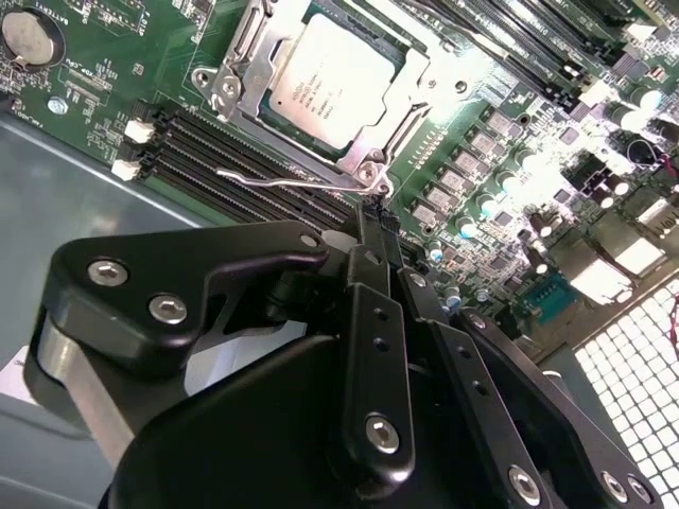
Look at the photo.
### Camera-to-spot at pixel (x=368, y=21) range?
Approximately 16.2 centimetres

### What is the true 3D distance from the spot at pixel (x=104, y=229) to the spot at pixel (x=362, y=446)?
Approximately 16.7 centimetres

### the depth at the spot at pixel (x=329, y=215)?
Approximately 21.0 centimetres

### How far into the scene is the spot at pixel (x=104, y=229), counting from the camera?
Approximately 18.3 centimetres

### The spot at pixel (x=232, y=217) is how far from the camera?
Approximately 21.3 centimetres

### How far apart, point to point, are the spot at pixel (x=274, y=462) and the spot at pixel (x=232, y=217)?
Approximately 16.6 centimetres

